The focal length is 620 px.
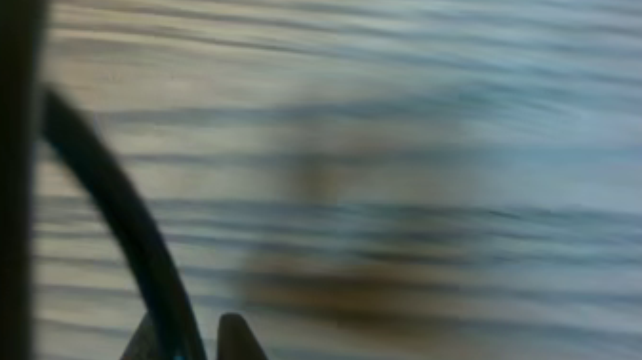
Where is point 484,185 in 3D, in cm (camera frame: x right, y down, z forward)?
(3.2, 0.1, 13.3)

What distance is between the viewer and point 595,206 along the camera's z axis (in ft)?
0.428

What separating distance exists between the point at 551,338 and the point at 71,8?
12.9 centimetres

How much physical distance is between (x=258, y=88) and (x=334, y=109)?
18 mm

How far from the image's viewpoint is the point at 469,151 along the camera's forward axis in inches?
5.26

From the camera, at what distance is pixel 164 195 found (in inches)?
5.54

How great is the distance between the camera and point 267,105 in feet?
0.456

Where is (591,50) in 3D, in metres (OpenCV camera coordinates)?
(0.053, -0.026, 0.132)

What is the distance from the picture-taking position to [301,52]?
5.45 inches

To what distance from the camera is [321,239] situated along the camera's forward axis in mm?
136

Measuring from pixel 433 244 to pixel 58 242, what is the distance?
8.6 centimetres

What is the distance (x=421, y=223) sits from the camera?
134 mm

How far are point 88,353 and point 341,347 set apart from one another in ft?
0.191

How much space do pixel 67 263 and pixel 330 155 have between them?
0.222ft

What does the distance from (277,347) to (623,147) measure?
0.080m

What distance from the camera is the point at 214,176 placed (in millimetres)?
140

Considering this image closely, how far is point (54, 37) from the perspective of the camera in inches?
5.75

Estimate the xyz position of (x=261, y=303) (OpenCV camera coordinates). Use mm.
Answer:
(-13, 27, 137)
